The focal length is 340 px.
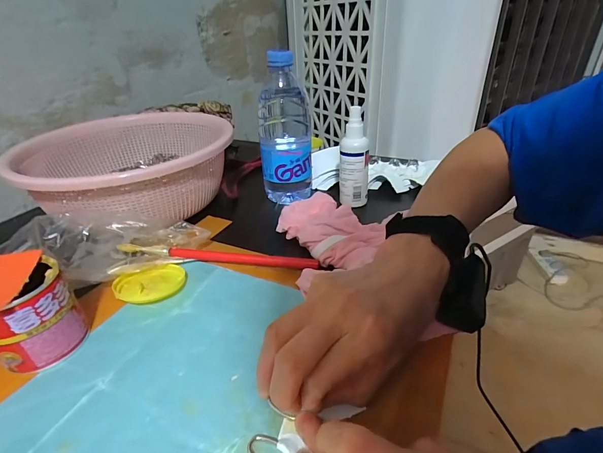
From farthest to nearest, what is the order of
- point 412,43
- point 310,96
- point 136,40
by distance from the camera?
point 310,96 → point 412,43 → point 136,40

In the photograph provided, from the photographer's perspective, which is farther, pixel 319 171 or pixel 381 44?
pixel 381 44

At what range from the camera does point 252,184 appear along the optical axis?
0.57m

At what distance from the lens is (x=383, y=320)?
20.4 cm

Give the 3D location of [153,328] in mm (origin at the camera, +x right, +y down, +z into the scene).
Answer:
(-133, 92, 307)

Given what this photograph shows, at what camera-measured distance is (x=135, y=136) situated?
58.6 cm

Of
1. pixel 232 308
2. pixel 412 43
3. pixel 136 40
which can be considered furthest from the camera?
pixel 412 43

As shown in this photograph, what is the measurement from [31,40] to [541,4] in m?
0.89

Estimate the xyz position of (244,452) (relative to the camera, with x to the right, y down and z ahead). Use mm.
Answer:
(-36, 142, 215)

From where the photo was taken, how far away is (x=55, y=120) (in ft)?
1.76

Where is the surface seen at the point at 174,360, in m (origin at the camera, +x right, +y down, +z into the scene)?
(-0.102, 0.108, 0.276)

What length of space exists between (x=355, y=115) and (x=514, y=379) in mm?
1040

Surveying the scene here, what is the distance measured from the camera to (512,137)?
0.32 m

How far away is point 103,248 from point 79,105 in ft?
1.06

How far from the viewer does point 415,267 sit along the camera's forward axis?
0.25 meters

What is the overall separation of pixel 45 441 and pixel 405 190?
1.543 feet

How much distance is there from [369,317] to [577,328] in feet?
4.39

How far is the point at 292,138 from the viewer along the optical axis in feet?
1.64

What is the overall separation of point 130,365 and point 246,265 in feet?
0.47

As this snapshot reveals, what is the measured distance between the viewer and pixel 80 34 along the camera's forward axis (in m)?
0.56

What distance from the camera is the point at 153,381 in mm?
260

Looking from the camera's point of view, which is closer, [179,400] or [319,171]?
[179,400]

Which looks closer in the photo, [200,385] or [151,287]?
[200,385]
